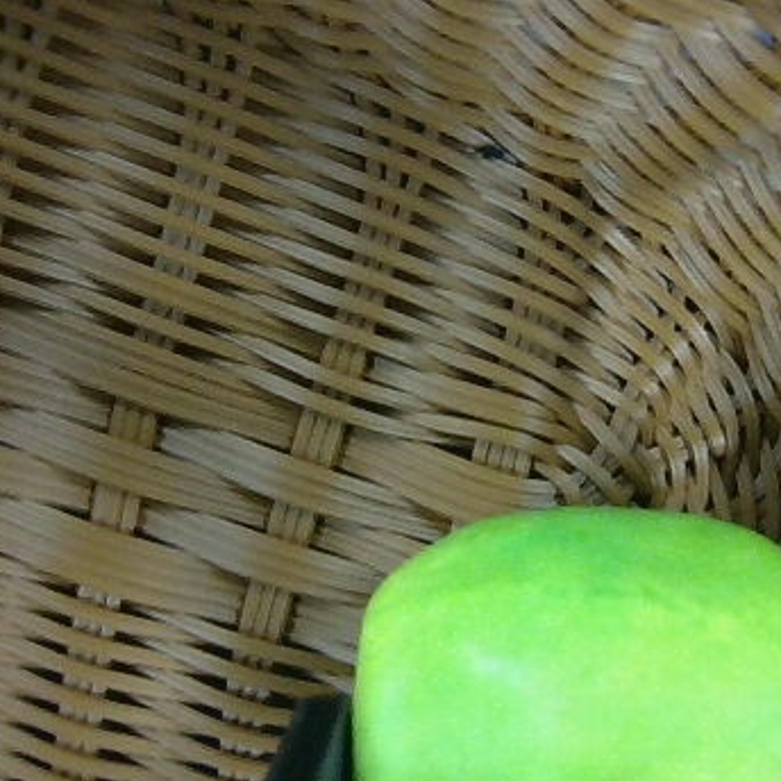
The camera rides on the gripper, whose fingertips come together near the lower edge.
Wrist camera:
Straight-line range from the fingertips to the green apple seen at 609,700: 3 cm.
